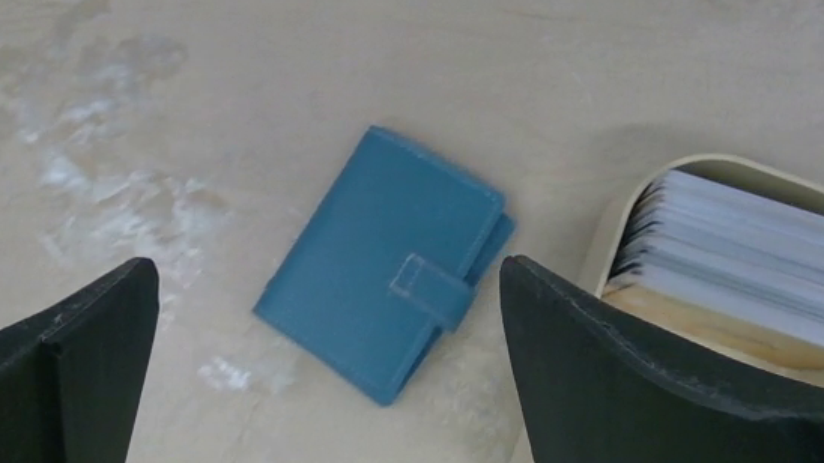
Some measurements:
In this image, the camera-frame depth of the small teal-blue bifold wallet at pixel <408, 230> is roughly 28.9 centimetres.
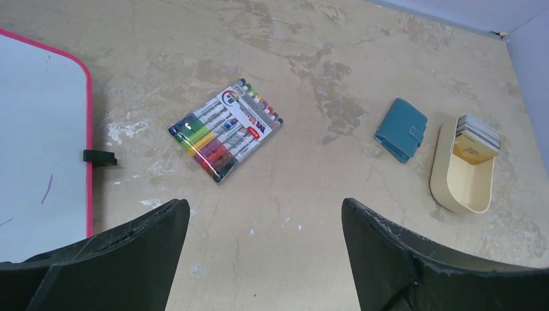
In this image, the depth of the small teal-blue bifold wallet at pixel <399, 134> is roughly 49.2 centimetres.
